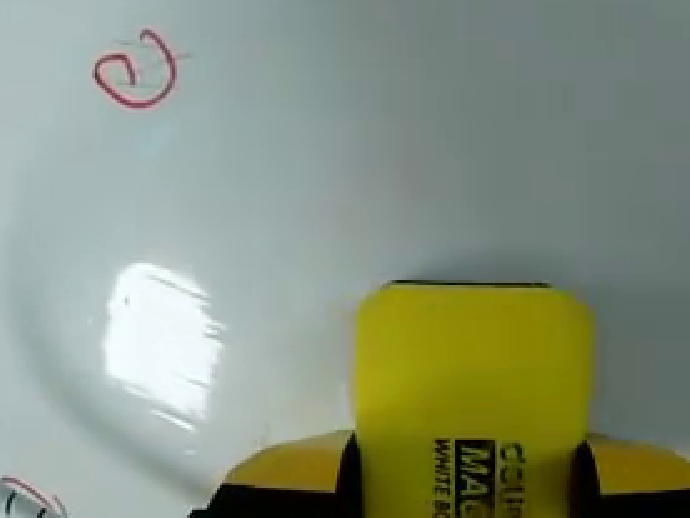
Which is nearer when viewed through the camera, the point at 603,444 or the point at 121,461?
the point at 603,444

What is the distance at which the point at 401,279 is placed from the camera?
133mm

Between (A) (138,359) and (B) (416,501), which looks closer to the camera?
(B) (416,501)

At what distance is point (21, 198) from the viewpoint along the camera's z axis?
0.159 metres

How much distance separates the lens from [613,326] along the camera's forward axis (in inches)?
4.79

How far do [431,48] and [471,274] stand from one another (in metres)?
0.061

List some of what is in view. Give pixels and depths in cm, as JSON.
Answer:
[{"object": "yellow eraser", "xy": [473, 454], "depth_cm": 9.7}, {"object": "white whiteboard", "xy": [531, 26], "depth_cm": 12.7}]

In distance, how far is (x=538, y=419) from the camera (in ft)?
0.311

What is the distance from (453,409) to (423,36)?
9.6 centimetres

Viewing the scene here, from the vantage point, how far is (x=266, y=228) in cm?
14.0

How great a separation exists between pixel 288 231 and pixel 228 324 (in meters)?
0.030

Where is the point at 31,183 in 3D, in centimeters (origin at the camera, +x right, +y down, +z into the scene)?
(-11.0, -2.2, 15.8)

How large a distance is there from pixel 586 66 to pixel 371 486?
0.385ft

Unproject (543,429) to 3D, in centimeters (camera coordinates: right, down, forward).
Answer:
(3.7, 3.4, 9.4)

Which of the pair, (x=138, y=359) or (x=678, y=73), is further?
(x=138, y=359)

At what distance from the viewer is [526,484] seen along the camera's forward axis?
0.094 m

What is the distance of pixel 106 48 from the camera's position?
0.153 meters

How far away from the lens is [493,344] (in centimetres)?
9.9
